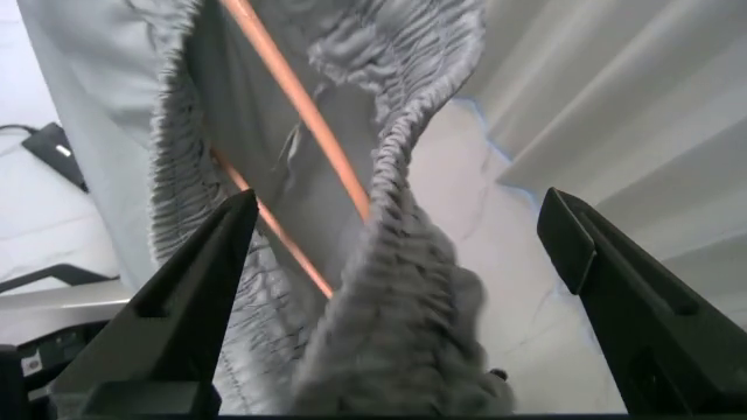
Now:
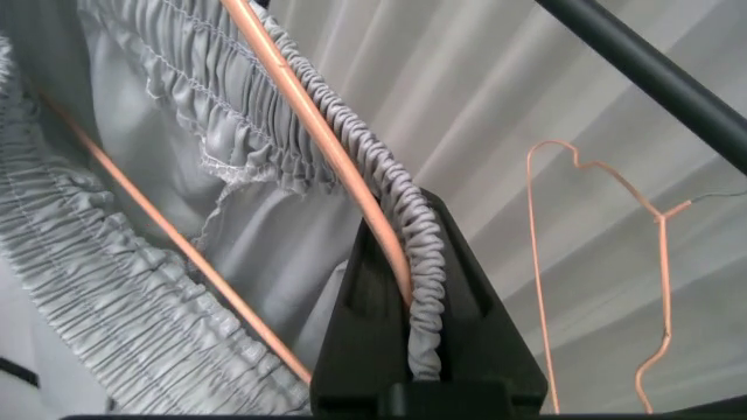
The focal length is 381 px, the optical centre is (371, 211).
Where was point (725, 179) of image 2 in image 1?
out of view
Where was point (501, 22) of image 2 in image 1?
out of view
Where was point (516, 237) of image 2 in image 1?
[721, 179]
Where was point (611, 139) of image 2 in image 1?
out of view
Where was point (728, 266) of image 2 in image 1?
out of view
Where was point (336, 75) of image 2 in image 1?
out of view
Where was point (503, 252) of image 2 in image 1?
[694, 197]
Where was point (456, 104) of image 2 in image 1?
out of view
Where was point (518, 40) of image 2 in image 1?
out of view
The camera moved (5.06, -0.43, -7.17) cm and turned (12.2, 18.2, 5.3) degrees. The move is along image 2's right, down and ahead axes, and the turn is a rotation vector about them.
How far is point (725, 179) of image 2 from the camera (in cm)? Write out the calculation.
Same point in image 1: out of view, so can't triangulate
Depth ≈ 69.6 cm
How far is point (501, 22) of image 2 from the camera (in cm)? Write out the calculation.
Same point in image 1: out of view, so can't triangulate
Depth ≈ 91.2 cm
